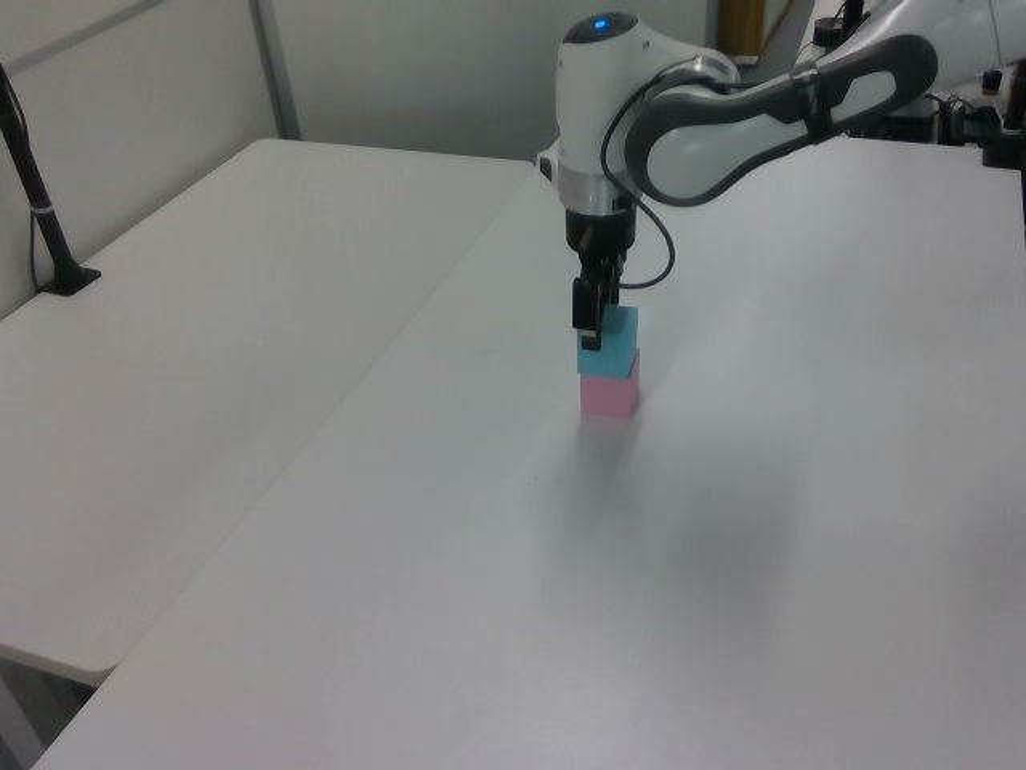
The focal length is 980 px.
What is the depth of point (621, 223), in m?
1.005
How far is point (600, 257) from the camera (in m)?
1.025
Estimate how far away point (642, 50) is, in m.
0.893
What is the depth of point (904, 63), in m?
0.785
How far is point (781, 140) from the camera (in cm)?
82.7
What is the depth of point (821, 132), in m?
0.822
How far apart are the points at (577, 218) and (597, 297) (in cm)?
8.4
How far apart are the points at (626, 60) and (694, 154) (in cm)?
12.7
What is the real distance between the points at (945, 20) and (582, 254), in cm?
39.8
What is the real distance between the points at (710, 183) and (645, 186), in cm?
5.9
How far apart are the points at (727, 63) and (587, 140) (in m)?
0.147
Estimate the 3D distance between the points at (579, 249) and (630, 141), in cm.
18.6
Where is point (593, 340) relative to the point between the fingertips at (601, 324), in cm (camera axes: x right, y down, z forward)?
-1.4, 2.1, -5.4
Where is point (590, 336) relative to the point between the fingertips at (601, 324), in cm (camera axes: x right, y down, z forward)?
-1.7, 1.6, -5.7
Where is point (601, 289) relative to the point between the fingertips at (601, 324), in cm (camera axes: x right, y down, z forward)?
-0.6, -3.4, -6.5
